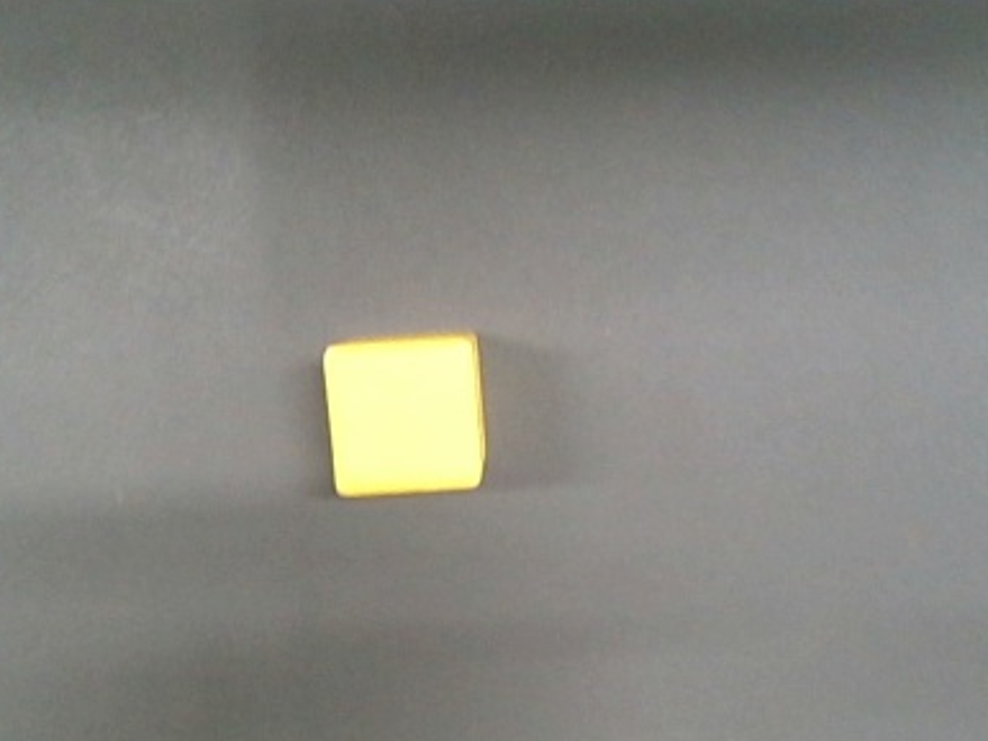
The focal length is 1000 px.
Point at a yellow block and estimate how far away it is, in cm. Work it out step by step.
Position in the image: (401, 393)
Edges: (399, 336), (411, 492)
Span in pixels = √((411 − 399)² + (492 − 336)²) = 156 px
Real span ≈ 5.1 cm
Depth = focal length × real span / span in pixels = 1000 × 5.1 / 156 = 32.7 cm
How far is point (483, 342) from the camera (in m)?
0.372
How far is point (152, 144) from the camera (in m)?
0.365
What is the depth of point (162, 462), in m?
0.383
